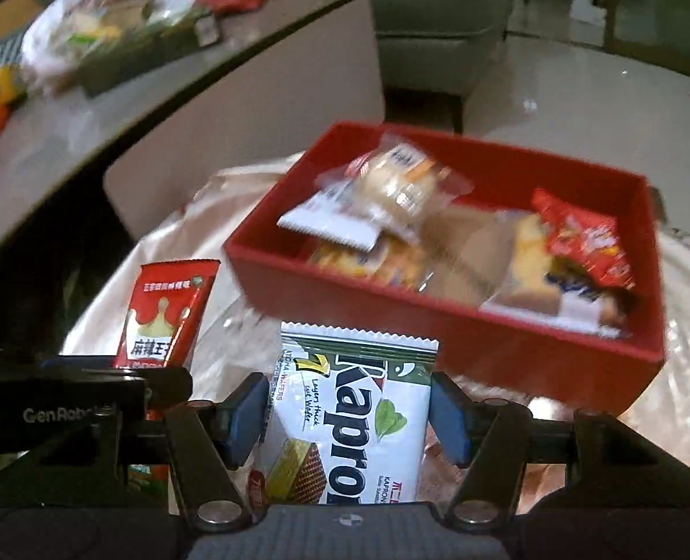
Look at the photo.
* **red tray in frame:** YES
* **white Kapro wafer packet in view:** YES
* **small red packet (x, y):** (584,239)
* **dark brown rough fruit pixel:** dark brown rough fruit not visible
